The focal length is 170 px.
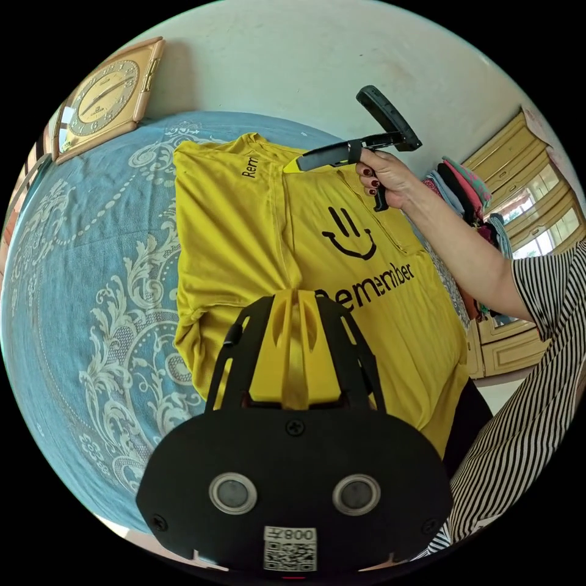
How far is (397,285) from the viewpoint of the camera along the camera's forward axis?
0.420m

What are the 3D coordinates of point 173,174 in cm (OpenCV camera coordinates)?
(-28.5, -29.1, 28.2)

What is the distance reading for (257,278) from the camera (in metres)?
0.276

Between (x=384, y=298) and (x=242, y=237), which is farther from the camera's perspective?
(x=384, y=298)

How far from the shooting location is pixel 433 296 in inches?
19.61

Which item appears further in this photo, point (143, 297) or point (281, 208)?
point (281, 208)

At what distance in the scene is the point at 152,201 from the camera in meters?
0.246

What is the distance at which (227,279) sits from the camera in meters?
0.255

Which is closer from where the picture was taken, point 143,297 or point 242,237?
point 143,297

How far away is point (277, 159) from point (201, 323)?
1.624ft

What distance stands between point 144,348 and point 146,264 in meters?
0.135

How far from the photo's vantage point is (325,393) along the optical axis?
0.062 meters

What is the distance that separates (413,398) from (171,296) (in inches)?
21.02

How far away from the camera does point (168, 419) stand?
162 mm

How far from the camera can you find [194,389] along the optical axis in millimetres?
194

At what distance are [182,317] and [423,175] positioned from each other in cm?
212.5

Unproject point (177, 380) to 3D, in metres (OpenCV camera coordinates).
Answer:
(-0.160, 0.114, 0.189)

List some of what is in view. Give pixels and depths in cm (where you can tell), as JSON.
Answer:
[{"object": "blue patterned bedspread", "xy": [91, 274]}, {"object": "striped sleeve", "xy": [542, 290]}, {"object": "yellow t-shirt", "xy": [256, 244], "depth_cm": 29.3}]
